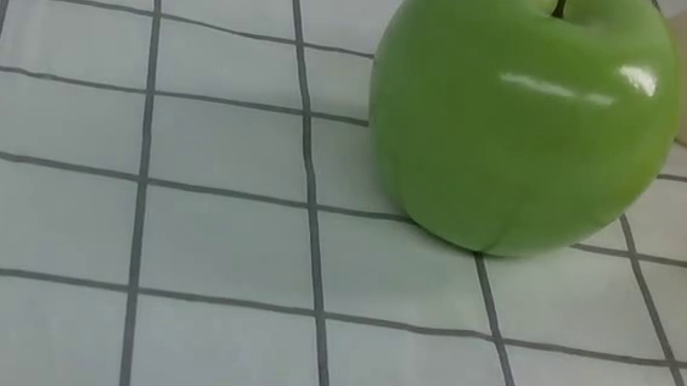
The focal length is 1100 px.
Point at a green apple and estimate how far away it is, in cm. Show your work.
Location: (525, 70)
Opposite edges: (381, 43), (660, 167)
Apparent size = sqrt((660 - 381)^2 + (167 - 43)^2) = 305 px
True size: about 7.5 cm
Distance from the camera = focal length * true size / apparent size = 1100 * 7.5 / 305 = 27.0 cm
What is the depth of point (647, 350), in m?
0.287
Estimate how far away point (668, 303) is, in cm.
30.1
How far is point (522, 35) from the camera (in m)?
0.258
